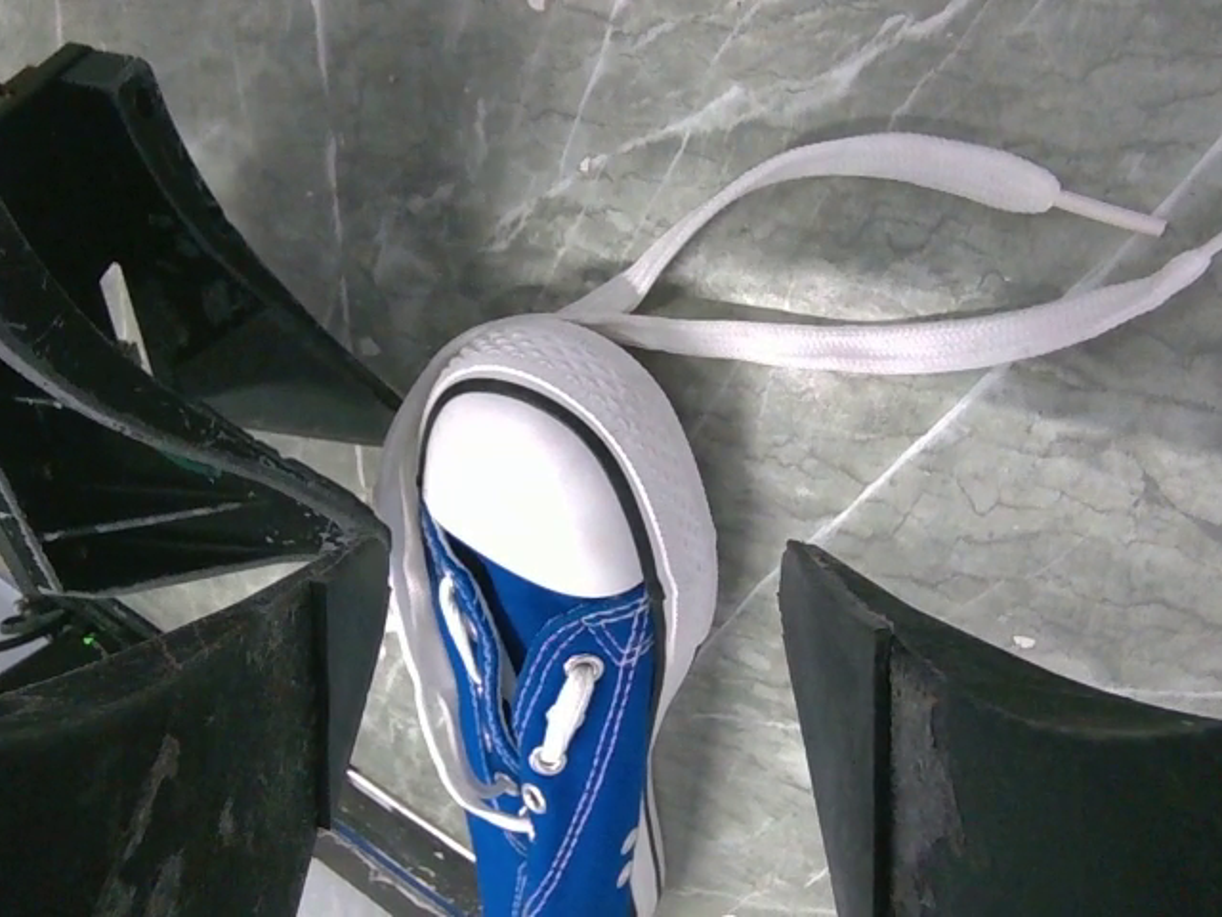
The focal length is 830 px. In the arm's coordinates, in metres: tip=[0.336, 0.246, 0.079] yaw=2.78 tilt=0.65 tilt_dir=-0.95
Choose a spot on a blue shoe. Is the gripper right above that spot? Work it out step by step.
Blue shoe: pixel (547, 514)
Spot straight below the gripper: (745, 410)
Gap right in the picture ≈ -0.029 m
Gap up in the picture ≈ -0.016 m
Picture right, in the arm's axes = (cos(yaw), sin(yaw)) = (cos(2.78), sin(2.78)) = (-0.935, 0.354)
Picture up, in the arm's axes = (-sin(yaw), cos(yaw)) = (-0.354, -0.935)
Move = gap right · picture right + gap up · picture up = -0.029 · (-0.935, 0.354) + (-0.016) · (-0.354, -0.935) = (0.033, 0.005) m
Target = tip + move = (0.336, 0.246) + (0.033, 0.005) = (0.369, 0.251) m
Distance to move = √(0.033² + 0.005²) = 0.033 m
Lined up (within 0.02 m)? 0.033 ≥ 0.02, so no
